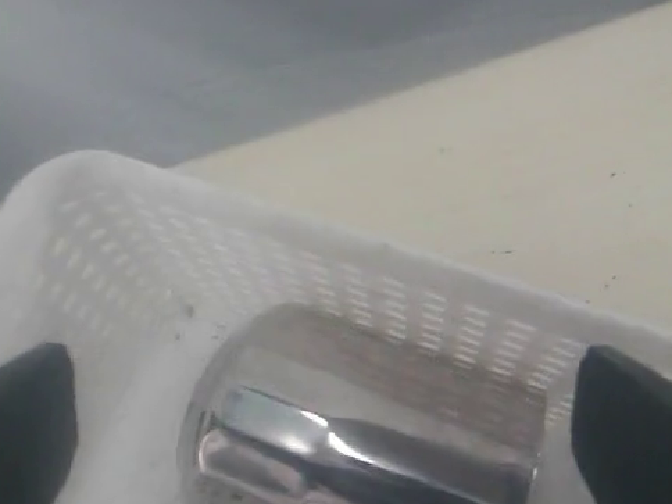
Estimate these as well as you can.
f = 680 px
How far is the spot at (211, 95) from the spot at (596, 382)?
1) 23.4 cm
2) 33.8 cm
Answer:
1) 23.4 cm
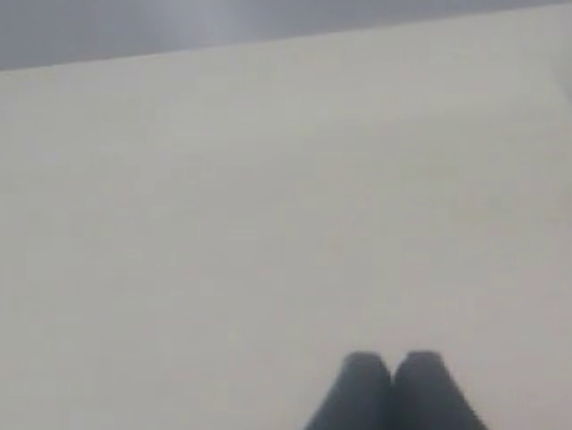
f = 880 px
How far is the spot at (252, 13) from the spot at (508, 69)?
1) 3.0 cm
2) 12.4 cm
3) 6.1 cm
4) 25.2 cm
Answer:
4) 25.2 cm
